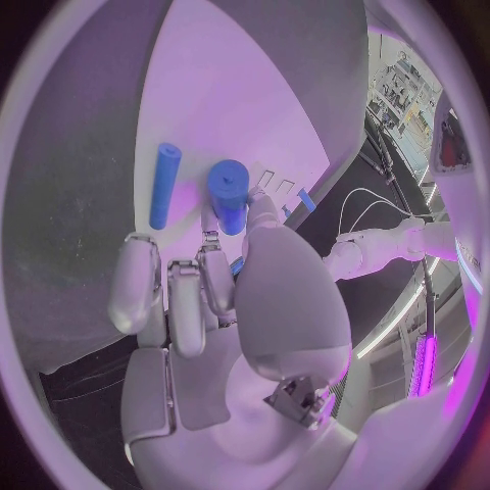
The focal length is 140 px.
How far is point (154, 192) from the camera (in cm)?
7.4
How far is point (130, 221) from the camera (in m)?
0.090
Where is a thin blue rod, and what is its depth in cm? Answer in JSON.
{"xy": [162, 183], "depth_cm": 7.1}
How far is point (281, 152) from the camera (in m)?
0.147
